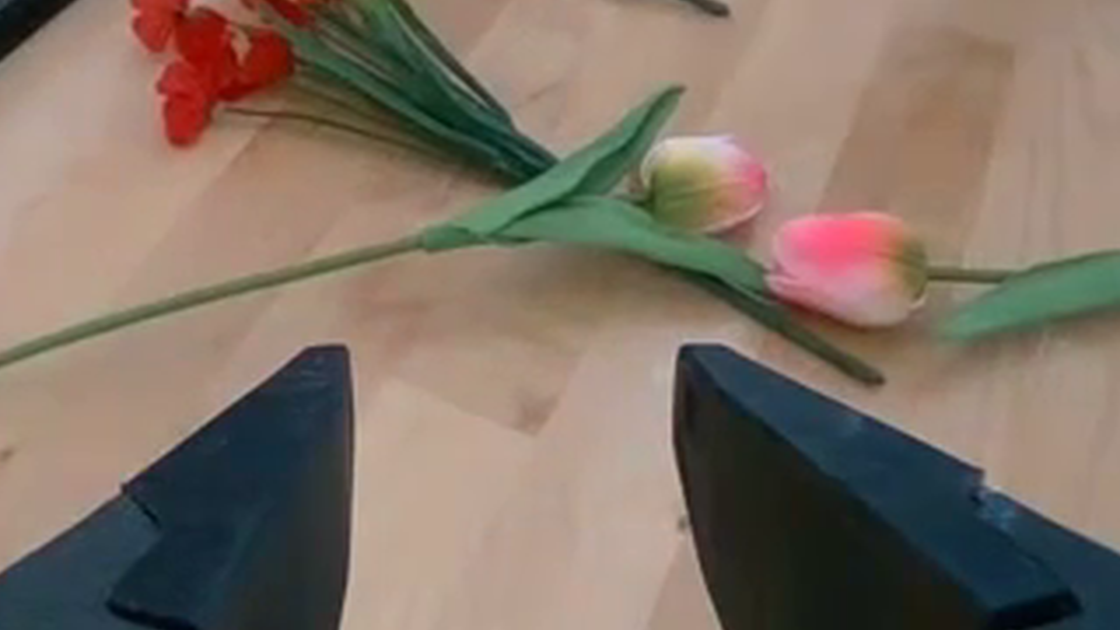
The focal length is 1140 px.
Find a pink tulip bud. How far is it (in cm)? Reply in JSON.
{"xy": [845, 257], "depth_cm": 33.1}
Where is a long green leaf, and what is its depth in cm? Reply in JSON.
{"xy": [1093, 281], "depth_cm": 34.7}
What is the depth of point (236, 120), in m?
0.417
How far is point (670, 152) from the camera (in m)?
0.360
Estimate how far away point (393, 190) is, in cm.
39.1
